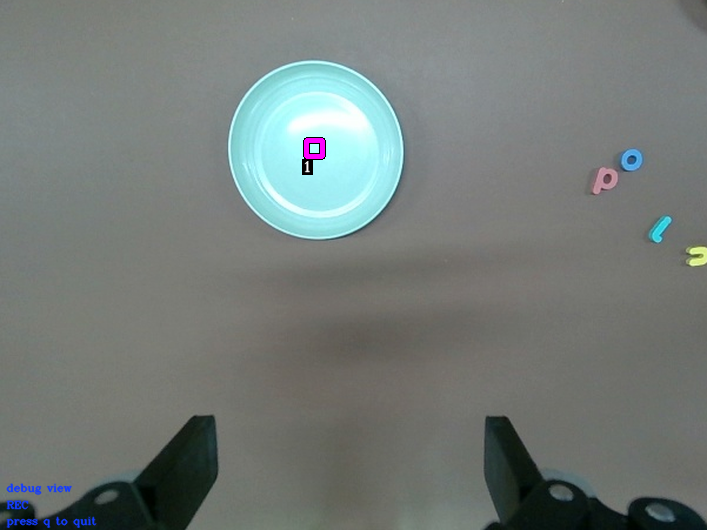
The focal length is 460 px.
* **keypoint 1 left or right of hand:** Left.
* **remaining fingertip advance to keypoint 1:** 38.0 cm.
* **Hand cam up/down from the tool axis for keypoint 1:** Up.
